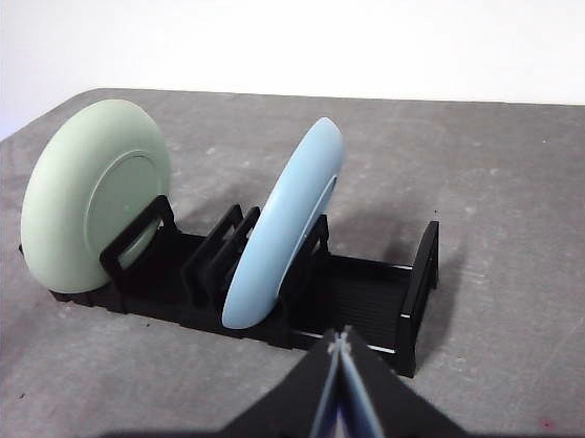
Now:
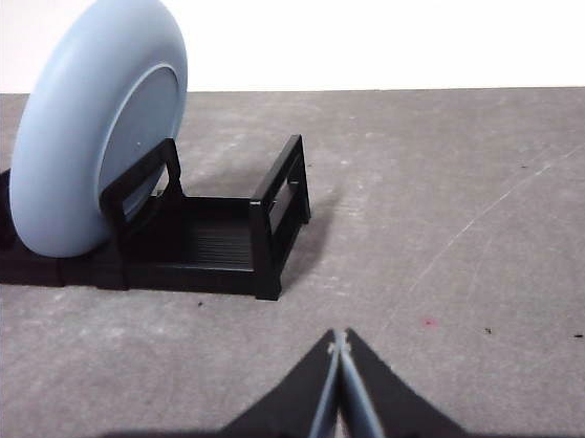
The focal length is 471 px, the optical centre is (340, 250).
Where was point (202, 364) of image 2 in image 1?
hidden
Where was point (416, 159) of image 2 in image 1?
[542, 212]
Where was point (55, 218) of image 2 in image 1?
[251, 316]
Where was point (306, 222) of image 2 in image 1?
[434, 288]
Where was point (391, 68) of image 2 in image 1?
[520, 81]
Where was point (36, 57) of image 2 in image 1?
[180, 59]
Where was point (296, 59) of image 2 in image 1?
[421, 69]
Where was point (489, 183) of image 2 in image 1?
out of view
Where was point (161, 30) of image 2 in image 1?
[334, 161]
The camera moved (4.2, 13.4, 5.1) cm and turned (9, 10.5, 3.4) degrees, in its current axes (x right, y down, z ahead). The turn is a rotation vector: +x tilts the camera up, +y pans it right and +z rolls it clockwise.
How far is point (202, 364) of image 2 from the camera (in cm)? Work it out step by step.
Same point in image 1: hidden, so can't triangulate
Depth ≈ 28.7 cm
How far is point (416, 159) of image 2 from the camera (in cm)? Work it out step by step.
Same point in image 1: (542, 212)
Lens distortion: small
Corrected for the turn = (542, 212) rotated by (-9, -10.5, -3.4) degrees = (446, 278)
Disparity in y = 278 − 159 = 119 px
Pixels from centre = 278 − 250 = 28 px
Depth = (focal length × move down − pixels from centre × move ahead) / disparity = (471 × 13.4 − 28 × 5.1) / 119 = (6311.4 − 142.8) / 119 = 6168.6 / 119 = 51.8 cm
